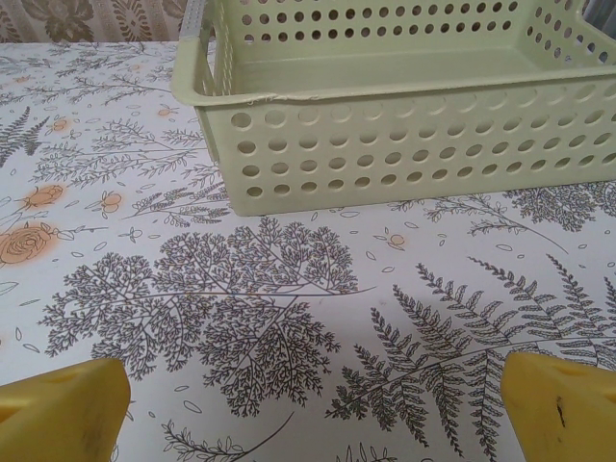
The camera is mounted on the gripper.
Check whether point (517, 172) lies at a greater depth than the green basket located at (403, 143).
Yes
Given point (464, 125) and point (455, 381), return the one closer to the camera.
Point (455, 381)
Tell me if point (459, 397) is farther away than point (573, 125).
No
camera distance: point (383, 282) less than point (459, 207)?
Yes
